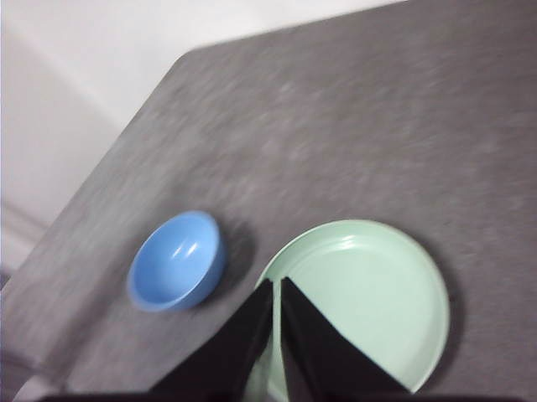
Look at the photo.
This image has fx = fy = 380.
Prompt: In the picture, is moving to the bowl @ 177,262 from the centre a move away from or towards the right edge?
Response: away from

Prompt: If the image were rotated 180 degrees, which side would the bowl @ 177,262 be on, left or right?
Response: right

